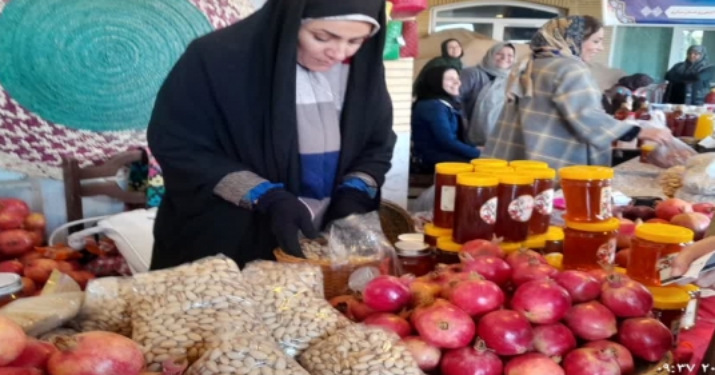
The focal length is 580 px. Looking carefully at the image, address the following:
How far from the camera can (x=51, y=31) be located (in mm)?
2258

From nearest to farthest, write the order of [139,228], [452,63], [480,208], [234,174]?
1. [480,208]
2. [234,174]
3. [139,228]
4. [452,63]

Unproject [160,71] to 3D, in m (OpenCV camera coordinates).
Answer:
(-0.84, -0.50, 2.51)

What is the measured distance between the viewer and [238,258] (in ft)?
5.51

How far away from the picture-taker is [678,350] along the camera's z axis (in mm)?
1134

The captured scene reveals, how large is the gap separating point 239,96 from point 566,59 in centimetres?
153

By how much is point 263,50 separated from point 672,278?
3.66 ft

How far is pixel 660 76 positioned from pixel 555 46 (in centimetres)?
902

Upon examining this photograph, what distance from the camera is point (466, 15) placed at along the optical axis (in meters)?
9.52

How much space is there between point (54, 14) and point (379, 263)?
1.78 metres

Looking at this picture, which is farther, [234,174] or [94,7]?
[94,7]

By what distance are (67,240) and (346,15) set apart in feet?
5.10

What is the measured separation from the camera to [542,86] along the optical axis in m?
2.51

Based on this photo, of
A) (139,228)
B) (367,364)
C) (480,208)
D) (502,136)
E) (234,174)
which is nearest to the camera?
(367,364)

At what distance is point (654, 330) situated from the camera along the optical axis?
97cm

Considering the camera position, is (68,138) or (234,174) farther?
(68,138)

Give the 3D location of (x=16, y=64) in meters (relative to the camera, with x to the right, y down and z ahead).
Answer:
(-1.26, -0.45, 2.20)

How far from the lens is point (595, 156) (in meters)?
2.49

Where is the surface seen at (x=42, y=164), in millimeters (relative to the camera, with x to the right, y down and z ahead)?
(-1226, -90, 2333)

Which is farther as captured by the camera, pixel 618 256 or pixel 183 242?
pixel 183 242

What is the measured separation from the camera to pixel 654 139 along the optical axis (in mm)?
2366

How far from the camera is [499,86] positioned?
14.6 ft

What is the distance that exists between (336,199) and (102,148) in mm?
1257
